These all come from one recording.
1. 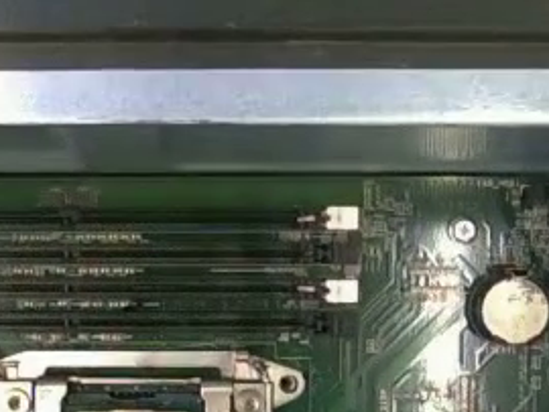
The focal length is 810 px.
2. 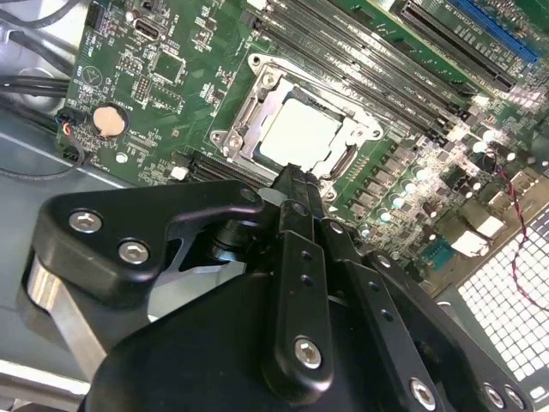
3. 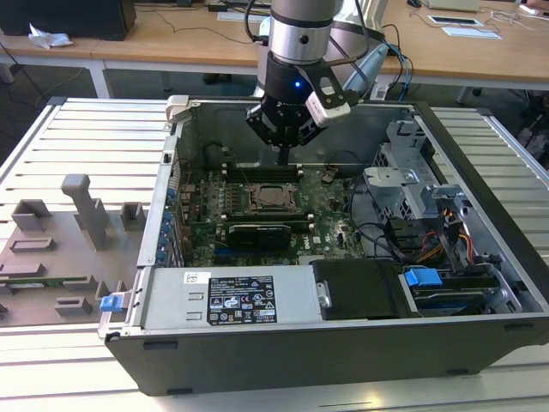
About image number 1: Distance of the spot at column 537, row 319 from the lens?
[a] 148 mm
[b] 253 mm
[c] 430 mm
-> b
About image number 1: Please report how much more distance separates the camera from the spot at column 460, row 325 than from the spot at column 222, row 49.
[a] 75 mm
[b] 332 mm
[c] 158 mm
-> c
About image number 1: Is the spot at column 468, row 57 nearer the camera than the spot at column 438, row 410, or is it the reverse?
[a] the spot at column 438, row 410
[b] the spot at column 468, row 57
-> b
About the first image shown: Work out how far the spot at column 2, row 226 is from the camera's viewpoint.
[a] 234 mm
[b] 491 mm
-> a
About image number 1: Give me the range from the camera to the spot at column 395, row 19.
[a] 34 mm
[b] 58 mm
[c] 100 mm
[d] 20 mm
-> c
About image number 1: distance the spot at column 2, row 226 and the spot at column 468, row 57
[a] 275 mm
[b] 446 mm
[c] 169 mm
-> c
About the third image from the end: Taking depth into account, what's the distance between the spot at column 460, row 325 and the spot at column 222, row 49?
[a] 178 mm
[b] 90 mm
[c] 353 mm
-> a
